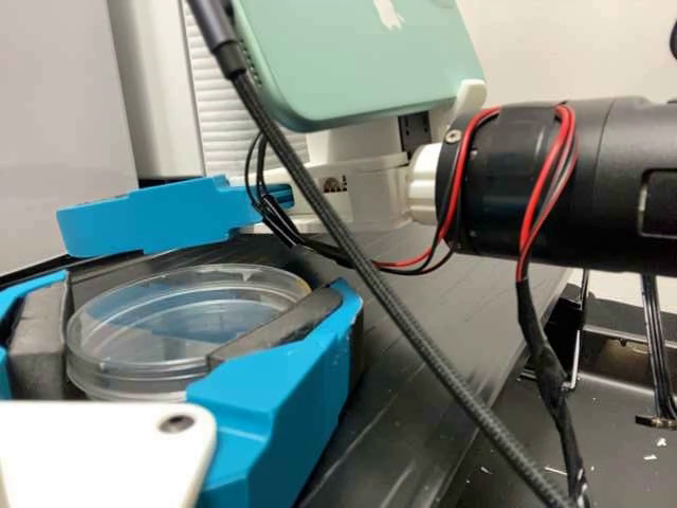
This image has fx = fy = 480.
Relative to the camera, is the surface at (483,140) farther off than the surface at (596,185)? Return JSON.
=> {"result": true}
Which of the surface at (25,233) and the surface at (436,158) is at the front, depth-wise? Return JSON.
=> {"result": "surface at (436,158)"}
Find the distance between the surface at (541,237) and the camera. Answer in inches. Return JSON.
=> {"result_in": 5.8}
